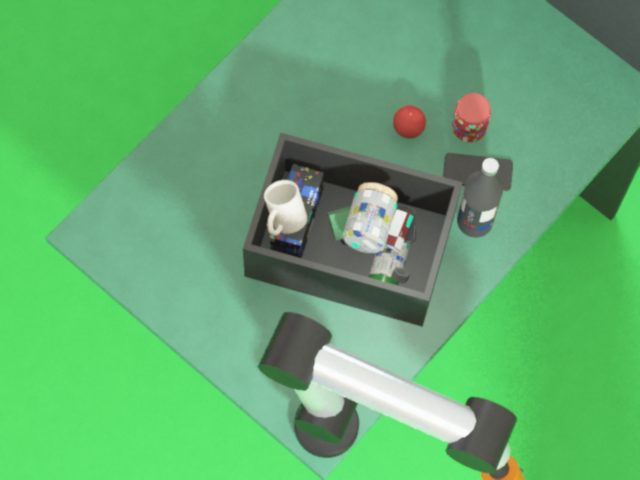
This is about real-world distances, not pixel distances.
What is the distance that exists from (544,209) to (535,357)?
766 millimetres

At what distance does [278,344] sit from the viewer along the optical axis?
10.522 ft

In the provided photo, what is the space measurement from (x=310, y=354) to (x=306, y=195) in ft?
1.90

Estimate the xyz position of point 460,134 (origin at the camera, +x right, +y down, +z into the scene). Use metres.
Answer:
(0.295, -0.222, 3.829)

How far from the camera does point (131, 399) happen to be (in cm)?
442.8

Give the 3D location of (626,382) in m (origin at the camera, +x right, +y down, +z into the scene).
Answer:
(0.751, 0.349, 4.466)

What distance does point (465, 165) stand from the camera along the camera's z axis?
3.83 meters

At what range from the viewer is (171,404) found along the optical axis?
4426mm

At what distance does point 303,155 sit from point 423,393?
26.35 inches

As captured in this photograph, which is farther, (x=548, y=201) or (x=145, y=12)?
(x=145, y=12)

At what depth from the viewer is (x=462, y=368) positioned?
4.47 m

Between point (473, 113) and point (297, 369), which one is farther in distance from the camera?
point (473, 113)

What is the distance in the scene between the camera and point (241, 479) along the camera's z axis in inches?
171.86

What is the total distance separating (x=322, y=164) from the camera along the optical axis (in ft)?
12.23

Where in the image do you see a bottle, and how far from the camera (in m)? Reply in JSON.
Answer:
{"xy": [480, 200], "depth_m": 3.600}

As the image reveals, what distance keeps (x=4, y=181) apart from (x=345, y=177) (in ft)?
3.97

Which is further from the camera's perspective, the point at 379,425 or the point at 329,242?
the point at 379,425

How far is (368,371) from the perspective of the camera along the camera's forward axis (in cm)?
324.1
